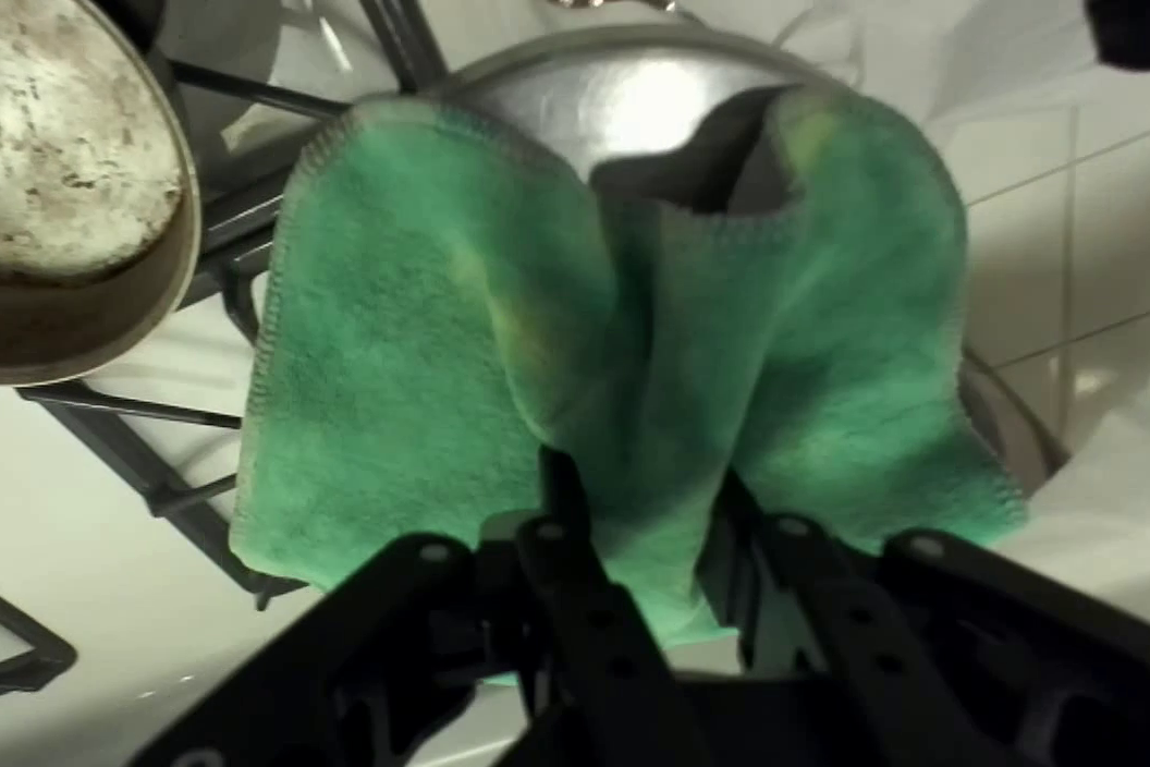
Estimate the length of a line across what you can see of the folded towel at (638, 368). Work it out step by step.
Actual size ~ 13.6 cm
Edge pixels: (253, 379), (958, 360)
Size in pixels = sqrt((958 - 253)**2 + (379 - 360)**2) = 705 px
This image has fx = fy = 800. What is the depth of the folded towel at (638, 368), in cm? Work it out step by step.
Distance from the camera = focal length * actual size / size in pixels = 800 * 13.6 / 705 = 15.4 cm
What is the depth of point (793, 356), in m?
0.15
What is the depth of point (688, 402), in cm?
13.5
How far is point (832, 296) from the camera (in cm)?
14.2
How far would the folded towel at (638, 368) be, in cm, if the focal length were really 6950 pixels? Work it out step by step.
Distance from the camera = focal length * actual size / size in pixels = 6950 * 13.6 / 705 = 134.1 cm
